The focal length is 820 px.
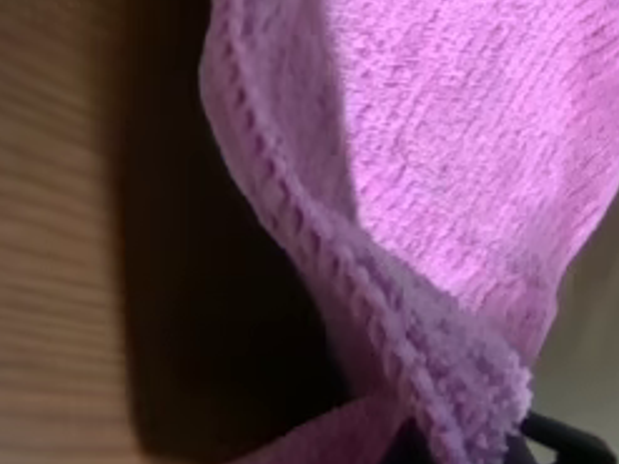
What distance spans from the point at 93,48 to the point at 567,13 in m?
0.175

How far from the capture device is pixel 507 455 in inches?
3.13

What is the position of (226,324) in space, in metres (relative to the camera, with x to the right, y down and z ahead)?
(-0.021, 0.025, 0.233)

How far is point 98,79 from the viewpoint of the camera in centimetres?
17.9

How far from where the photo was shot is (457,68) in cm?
25.4

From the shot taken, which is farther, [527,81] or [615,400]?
[615,400]

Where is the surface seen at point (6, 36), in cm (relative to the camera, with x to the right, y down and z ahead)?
(-5.6, -3.7, 16.3)

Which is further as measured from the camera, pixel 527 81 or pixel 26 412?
pixel 527 81

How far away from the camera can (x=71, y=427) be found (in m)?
0.211

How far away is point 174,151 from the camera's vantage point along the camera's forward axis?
7.83 inches

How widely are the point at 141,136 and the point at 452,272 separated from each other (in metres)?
0.132

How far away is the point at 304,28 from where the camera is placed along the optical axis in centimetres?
20.5

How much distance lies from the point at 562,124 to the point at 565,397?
0.604 ft

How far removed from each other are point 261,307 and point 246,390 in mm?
27

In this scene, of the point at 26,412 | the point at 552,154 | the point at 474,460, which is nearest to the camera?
the point at 474,460

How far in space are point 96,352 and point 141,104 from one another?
6.1cm

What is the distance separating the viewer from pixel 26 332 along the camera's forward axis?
0.630 ft

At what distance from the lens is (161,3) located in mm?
181

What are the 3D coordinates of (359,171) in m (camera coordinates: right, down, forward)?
(0.016, -0.018, 0.242)

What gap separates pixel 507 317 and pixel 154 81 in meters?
0.182

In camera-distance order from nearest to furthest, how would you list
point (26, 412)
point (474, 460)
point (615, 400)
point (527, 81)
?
point (474, 460) < point (26, 412) < point (527, 81) < point (615, 400)

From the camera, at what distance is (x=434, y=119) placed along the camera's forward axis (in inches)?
10.10

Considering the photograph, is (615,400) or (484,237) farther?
(615,400)
